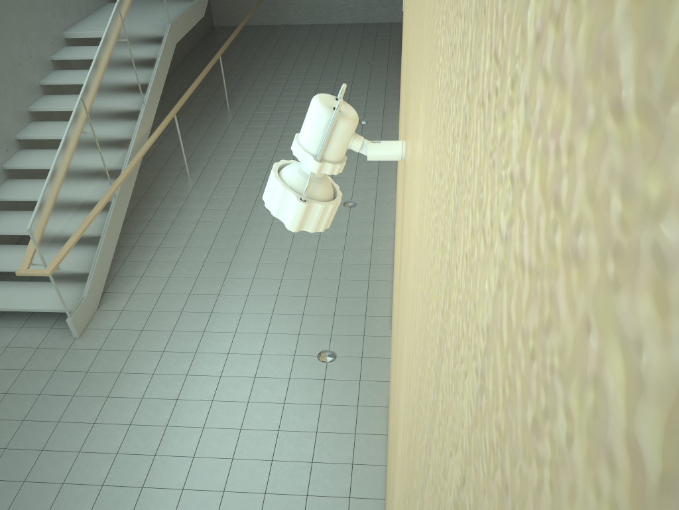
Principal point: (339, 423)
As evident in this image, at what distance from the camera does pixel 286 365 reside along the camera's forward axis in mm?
5293

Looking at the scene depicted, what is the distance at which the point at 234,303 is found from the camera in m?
5.99

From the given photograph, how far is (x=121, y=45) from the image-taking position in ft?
20.8

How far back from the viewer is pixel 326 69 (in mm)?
11396

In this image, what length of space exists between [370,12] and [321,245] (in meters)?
10.4

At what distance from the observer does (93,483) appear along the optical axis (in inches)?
174

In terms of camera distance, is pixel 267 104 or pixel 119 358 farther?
pixel 267 104

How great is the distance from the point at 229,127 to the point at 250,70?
309cm

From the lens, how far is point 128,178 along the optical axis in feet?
21.7

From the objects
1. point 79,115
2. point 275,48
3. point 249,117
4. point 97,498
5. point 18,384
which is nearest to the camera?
point 97,498

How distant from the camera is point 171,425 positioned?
482cm

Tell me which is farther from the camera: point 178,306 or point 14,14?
point 14,14

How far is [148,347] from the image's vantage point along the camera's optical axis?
5.54 metres

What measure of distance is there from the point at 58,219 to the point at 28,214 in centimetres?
161

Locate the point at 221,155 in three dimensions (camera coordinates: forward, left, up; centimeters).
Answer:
(867, 181, 413)

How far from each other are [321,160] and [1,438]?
4911mm

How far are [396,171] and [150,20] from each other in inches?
143

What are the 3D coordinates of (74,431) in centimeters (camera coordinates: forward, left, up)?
(481, 226, -7)

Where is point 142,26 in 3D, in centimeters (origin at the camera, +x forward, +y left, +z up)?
(686, 240, 483)

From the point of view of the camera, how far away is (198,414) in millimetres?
4899

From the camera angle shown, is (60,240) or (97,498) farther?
(60,240)

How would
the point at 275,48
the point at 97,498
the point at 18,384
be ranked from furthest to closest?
1. the point at 275,48
2. the point at 18,384
3. the point at 97,498

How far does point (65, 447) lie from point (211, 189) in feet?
15.5
